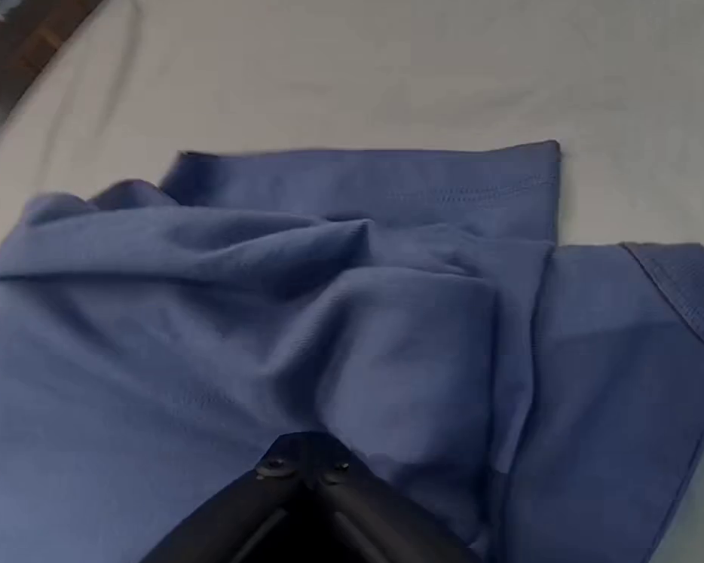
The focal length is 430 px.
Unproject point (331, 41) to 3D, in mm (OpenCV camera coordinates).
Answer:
(-9, -129, 207)

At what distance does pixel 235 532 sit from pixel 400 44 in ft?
0.66

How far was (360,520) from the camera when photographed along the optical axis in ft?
0.24

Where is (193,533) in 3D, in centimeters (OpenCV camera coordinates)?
(-2.7, 4.6, 6.5)

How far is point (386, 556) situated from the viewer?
0.210 ft

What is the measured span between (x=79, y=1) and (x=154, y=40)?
56.06 inches

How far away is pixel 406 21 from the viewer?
0.19 metres

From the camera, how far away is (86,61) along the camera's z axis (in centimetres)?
54.8

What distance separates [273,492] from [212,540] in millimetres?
18

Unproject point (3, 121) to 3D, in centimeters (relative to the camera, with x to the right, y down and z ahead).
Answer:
(-181.6, -82.6, 163.3)

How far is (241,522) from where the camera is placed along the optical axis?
0.227 ft

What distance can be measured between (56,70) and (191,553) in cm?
110.4

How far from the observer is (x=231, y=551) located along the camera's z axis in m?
0.06

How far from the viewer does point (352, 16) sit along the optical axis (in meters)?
0.21

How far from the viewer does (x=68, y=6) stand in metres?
1.11

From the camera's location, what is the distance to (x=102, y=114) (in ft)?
1.09

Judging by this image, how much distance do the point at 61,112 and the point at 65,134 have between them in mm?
118
